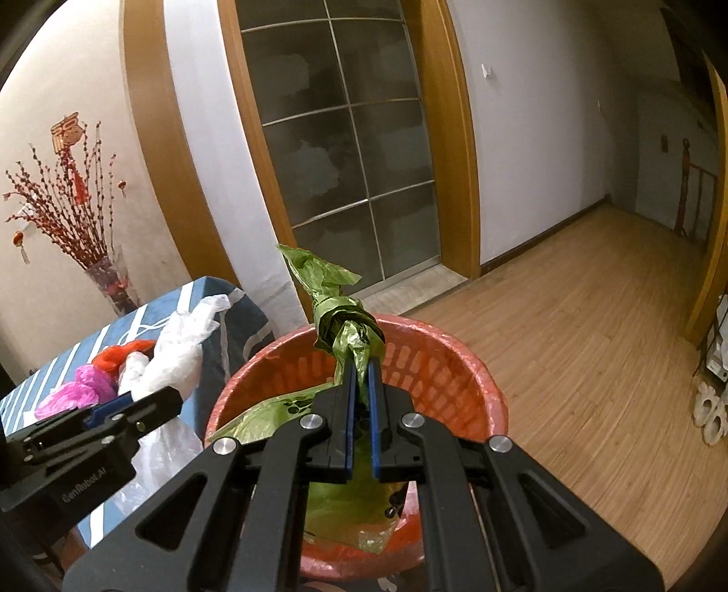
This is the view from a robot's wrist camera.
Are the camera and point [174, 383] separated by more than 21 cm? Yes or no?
No.
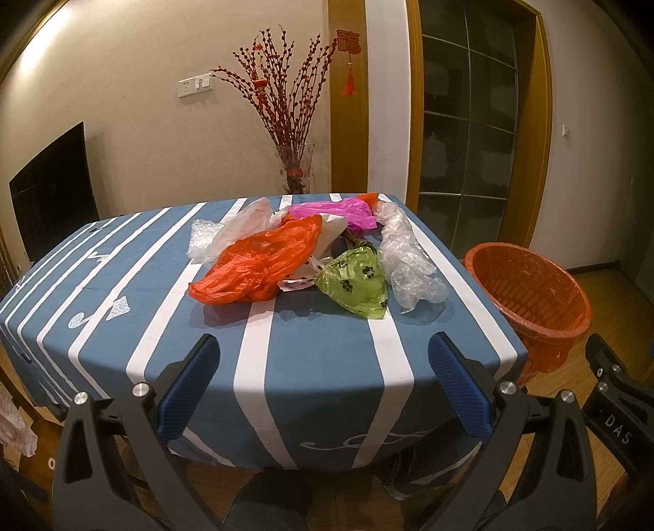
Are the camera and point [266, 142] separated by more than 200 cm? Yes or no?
No.
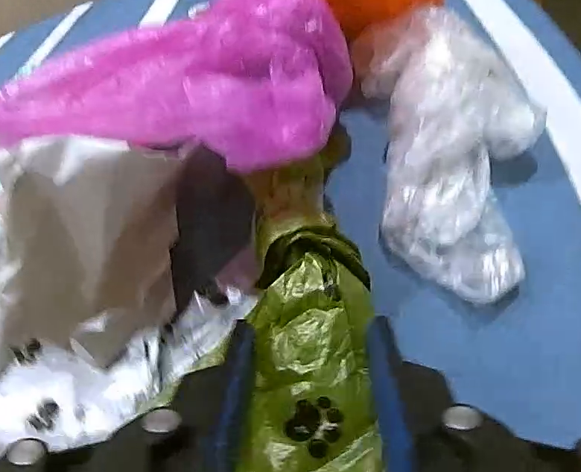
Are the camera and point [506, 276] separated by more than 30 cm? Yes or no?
No.
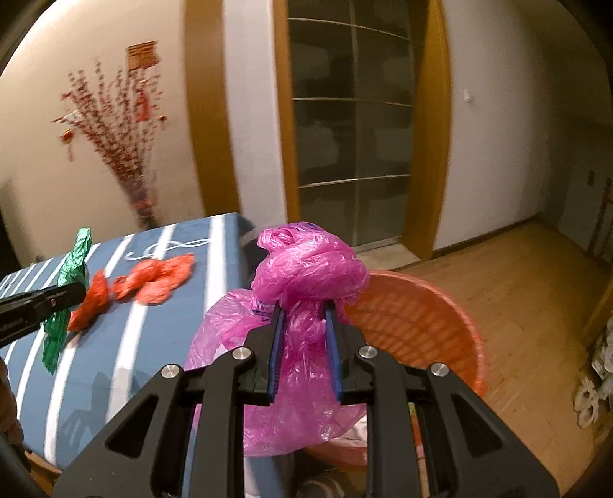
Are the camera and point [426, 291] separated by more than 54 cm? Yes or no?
No.
